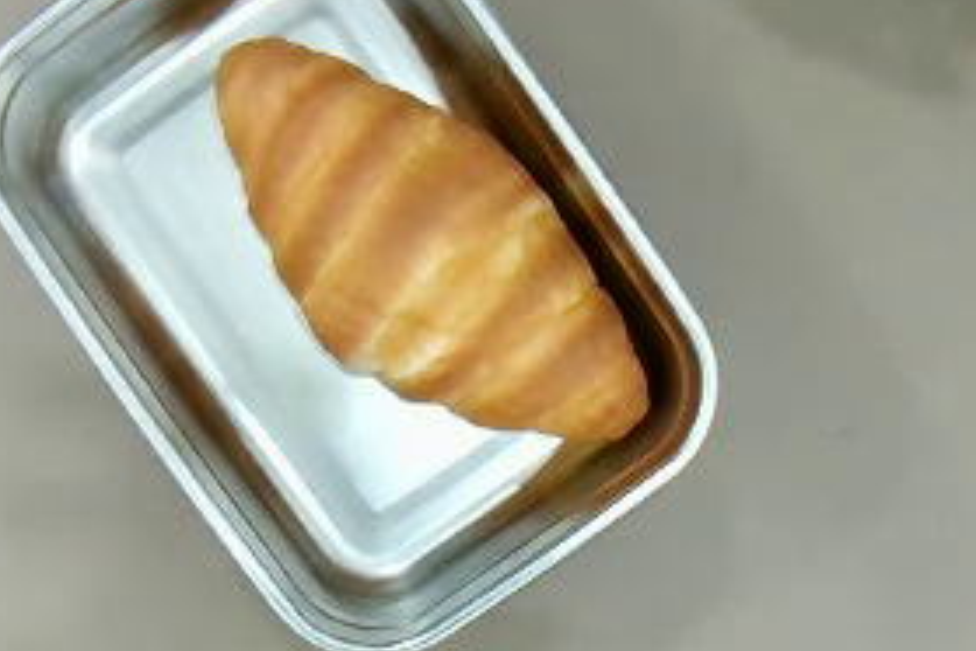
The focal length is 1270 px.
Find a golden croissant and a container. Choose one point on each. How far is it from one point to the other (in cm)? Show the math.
Golden croissant: at (421, 246), depth ≈ 31.0 cm
Container: at (379, 519), depth ≈ 36.5 cm
Gap in the image plane ≈ 7.0 cm
Depth gap = 36.5 - 31.0 = 5.5 cm
Distance = √(gap in the image plane² + depth gap²) = √(7.0² + 5.5²) = 8.9 cm
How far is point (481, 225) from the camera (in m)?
0.31
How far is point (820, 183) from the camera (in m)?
0.36
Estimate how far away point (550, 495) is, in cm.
34.9
